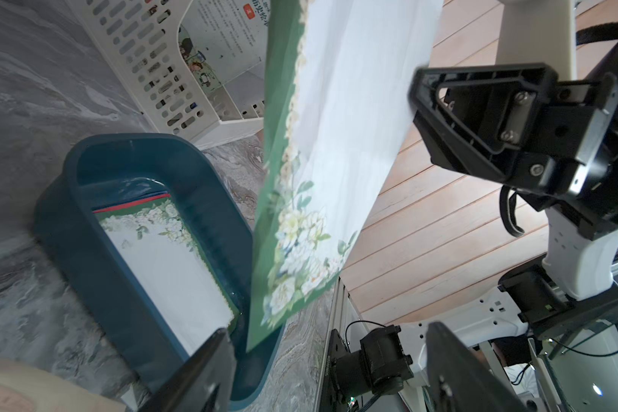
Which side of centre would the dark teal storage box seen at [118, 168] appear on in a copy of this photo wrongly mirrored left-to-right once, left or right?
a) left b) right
b) right
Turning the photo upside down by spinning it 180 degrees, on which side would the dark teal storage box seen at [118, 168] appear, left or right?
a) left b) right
b) right
